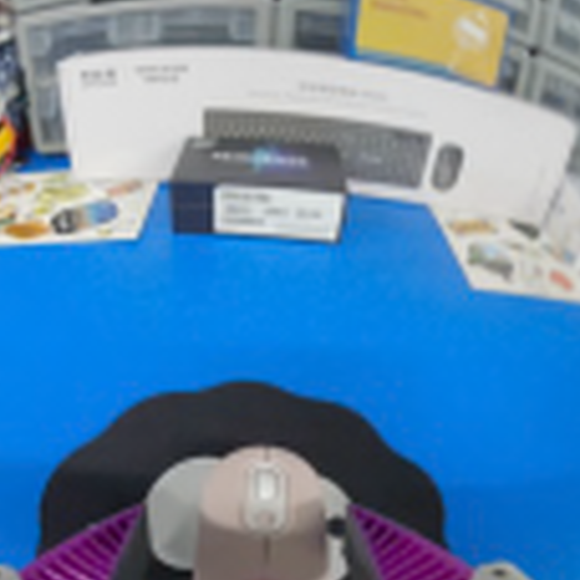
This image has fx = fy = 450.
Prompt: distance from the spot at pixel (546,43) to the spot at pixel (317,134), in centimetres?
Response: 31.2 cm.

Prompt: Find the distance between the spot at pixel (170,399) and the camera. In centimetres, please.
Response: 25.1 cm.

Prompt: farther from camera: the spot at pixel (546,43) or the spot at pixel (129,358)?
Response: The spot at pixel (546,43).

Prompt: In three-dimensional space, how far apart are the spot at pixel (129,358) and the spot at pixel (394,470), in centimetres?
Response: 17.8 cm.

Prompt: How much further from the lens than the spot at pixel (124,379) is the spot at pixel (490,282), in centimetres?
Response: 11.9 cm.

Prompt: What's the range from the camera to the spot at pixel (394,470), in centimetres?
Response: 22.9 cm.

Prompt: i need the depth for the spot at pixel (317,134)
In centimetres, please.
Response: 41.8 cm.

Prompt: Tell me the distance between the spot at pixel (124,379) and the spot at pixel (170,399). In centimetres, please.
Response: 3.5 cm.

